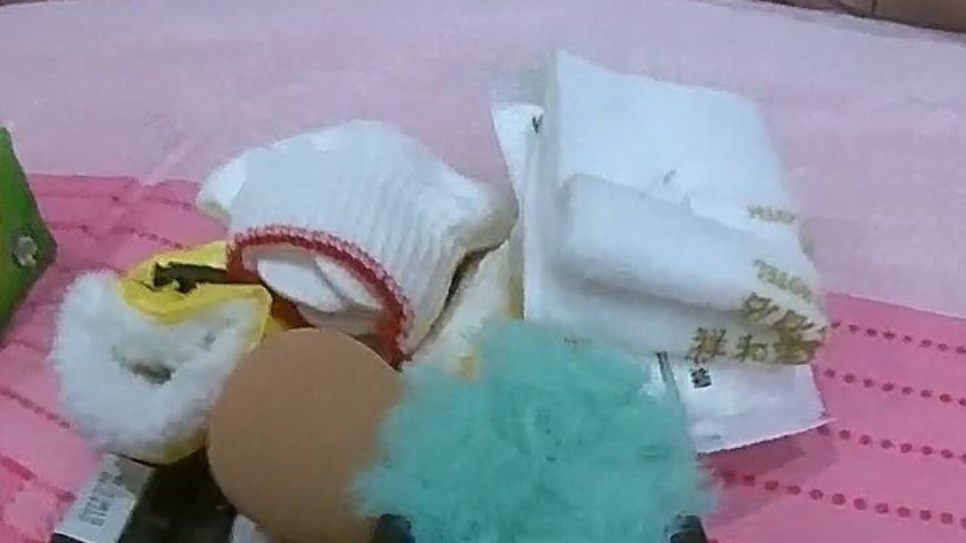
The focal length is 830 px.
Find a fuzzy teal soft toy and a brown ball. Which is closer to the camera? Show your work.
Fuzzy teal soft toy: at (540, 480), depth ≈ 11.7 cm
Brown ball: at (294, 420), depth ≈ 14.9 cm
Comparison: 11.7 < 14.9
Answer: fuzzy teal soft toy
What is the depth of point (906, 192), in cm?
26.6
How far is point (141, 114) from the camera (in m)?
0.351
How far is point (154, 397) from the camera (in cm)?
16.1
